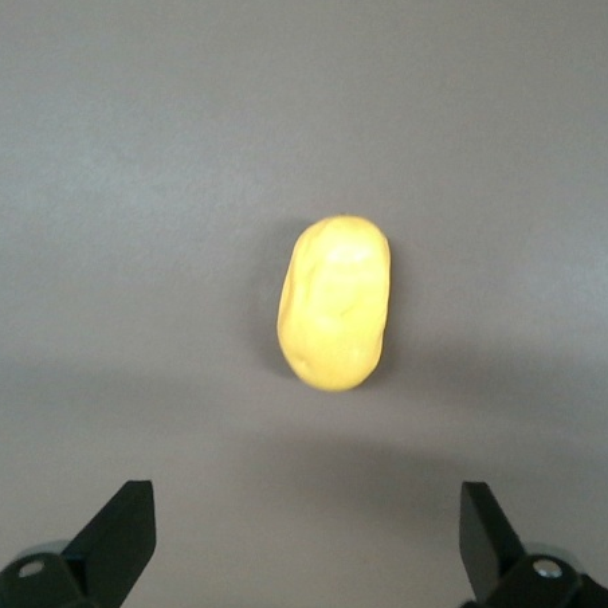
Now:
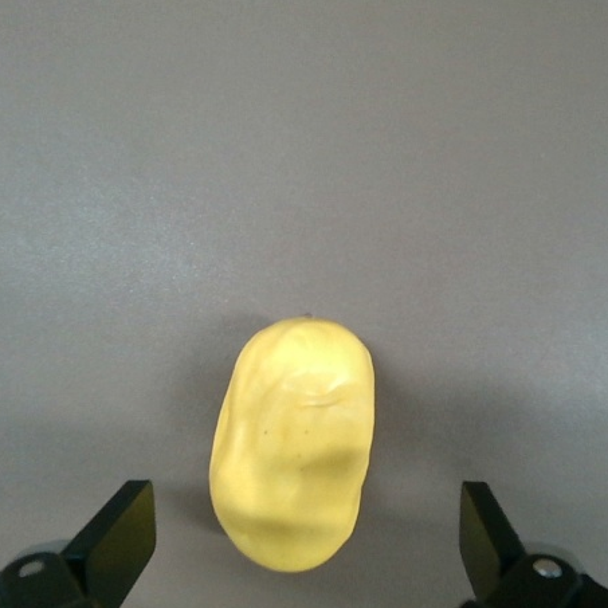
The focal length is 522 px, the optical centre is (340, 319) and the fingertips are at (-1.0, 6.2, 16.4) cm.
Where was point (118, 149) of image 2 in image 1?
[201, 101]
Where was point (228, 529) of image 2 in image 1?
[292, 360]
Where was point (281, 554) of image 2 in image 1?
[328, 374]
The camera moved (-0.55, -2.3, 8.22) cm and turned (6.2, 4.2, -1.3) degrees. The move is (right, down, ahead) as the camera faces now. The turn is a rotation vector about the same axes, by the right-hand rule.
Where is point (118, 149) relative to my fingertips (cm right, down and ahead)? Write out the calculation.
In image 1: (201, 101)
Lens distortion: small
With the camera's turn undone = (201, 101) rotated by (-6.2, -4.2, 1.3) degrees = (170, 157)
Shift in x = 170 - 118 = 52 px
Pixels from centre = 170 - 340 = -170 px
Depth = (focal length * move right - pixels from centre * move ahead) / shift = (522 * (-0.55) - (-170) * 8.22) / 52 = (-287.1 - (-1397.4)) / 52 = 1110.3 / 52 = 21.4 cm
Right of the camera: about -9.2 cm
Down from the camera: about -7.0 cm
From the fingertips = (right, down, depth) - fingertips = (-9.2, -7.0, 21.4) - (-1.0, 6.2, 16.4) = (-8.2, -13.2, 5.0) cm
Between the fingers? no
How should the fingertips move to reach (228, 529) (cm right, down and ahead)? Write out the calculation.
In image 1: (292, 360)
Lens distortion: small
With the camera's turn undone = (292, 360) rotated by (-6.2, -4.2, 1.3) degrees = (250, 417)
Shift in y = 417 - 529 = -112 px
Pixels from centre = 417 - 319 = 98 px
Depth = (focal length * move down - pixels from centre * move ahead) / shift = (522 * (-2.3) - 98 * 8.22) / (-112) = (-1200.6 - 805.56) / (-112) = -2006.16 / (-112) = 17.9 cm
Right of the camera = (x - centre x) * depth / focal length = (228 - 340) * 17.9 / 522 = -3.8 cm
Down from the camera = (y - centre y) * depth / focal length = (529 - 319) * 17.9 / 522 = 7.2 cm
From the fingertips = (right, down, depth) - fingertips = (-3.8, 7.2, 17.9) - (-1.0, 6.2, 16.4) = (-2.8, 1.0, 1.5) cm
Between the fingers? maybe
